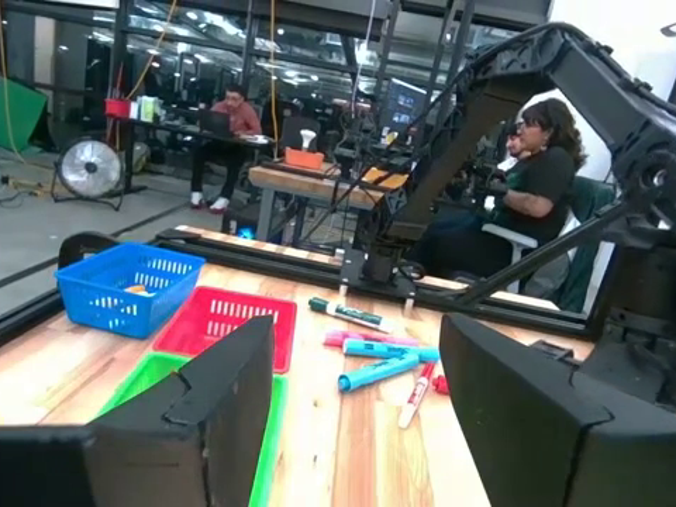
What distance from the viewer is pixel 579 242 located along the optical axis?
684 mm

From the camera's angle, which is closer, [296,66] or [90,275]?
[90,275]

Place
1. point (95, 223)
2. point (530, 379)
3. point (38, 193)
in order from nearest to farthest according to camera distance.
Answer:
1. point (530, 379)
2. point (95, 223)
3. point (38, 193)

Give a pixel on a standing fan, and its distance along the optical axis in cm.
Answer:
(89, 171), 358.8 cm

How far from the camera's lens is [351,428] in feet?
1.340

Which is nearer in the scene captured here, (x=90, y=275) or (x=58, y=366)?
(x=58, y=366)

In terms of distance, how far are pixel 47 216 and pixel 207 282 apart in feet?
11.452

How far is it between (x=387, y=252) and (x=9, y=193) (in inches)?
163.82

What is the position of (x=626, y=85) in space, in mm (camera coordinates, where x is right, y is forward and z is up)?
(250, 405, 146)

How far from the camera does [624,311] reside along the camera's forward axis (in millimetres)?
358

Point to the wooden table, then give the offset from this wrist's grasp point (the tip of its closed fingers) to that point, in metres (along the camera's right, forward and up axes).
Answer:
(331, 465), offset (-0.011, 0.248, -0.148)

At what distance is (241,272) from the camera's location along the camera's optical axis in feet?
2.414

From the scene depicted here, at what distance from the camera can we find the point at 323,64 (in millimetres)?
4131

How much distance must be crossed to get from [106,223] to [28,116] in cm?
149.1

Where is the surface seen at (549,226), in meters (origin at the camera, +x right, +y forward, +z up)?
(0.903, 1.979, 0.117)

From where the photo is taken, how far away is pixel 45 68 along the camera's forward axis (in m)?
4.180

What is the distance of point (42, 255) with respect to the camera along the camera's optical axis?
2752 mm

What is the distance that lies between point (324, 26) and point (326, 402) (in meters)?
4.271

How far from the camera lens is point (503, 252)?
212.6cm
